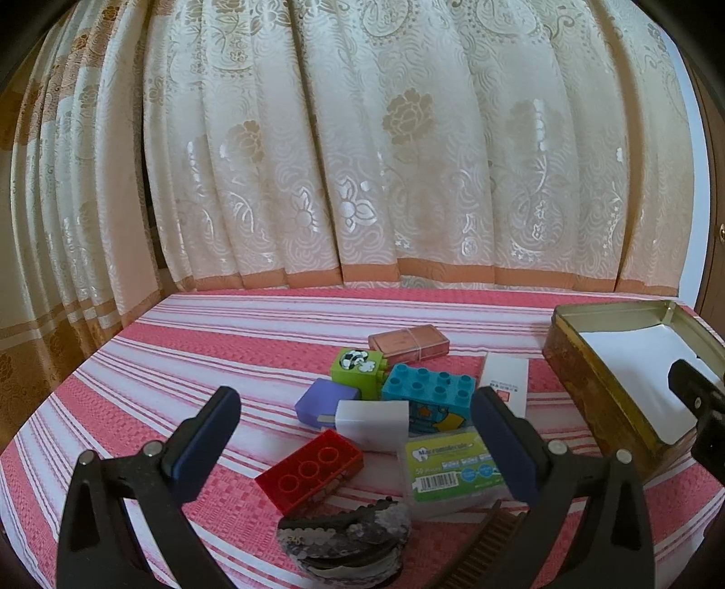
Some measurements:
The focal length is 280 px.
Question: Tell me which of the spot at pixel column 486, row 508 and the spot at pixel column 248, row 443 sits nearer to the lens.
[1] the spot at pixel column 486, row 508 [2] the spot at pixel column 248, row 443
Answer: 1

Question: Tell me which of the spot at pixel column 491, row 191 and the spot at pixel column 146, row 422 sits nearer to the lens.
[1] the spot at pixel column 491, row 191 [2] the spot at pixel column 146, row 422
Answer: 2

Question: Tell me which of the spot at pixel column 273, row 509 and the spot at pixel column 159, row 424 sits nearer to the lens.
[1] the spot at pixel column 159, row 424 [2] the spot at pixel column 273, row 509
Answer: 2

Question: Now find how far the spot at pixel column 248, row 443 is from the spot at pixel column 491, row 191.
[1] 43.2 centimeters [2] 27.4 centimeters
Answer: 1

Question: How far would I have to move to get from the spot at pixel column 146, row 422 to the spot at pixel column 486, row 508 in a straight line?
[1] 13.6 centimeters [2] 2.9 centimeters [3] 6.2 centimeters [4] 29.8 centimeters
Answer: 4

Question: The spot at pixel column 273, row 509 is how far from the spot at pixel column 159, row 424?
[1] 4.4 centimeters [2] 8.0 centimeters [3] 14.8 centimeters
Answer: 3

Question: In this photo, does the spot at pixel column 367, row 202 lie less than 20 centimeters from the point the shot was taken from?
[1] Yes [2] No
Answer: 2

